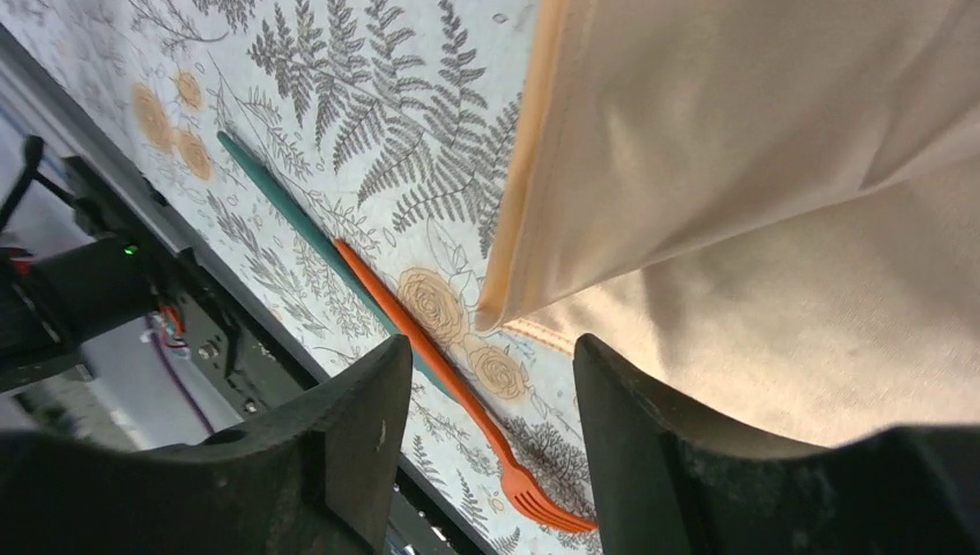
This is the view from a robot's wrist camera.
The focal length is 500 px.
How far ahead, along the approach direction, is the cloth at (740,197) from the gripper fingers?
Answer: 0.021 m
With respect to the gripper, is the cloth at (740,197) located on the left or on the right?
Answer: right
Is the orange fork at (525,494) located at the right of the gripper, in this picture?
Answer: yes
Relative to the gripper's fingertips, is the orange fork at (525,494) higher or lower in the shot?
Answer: lower
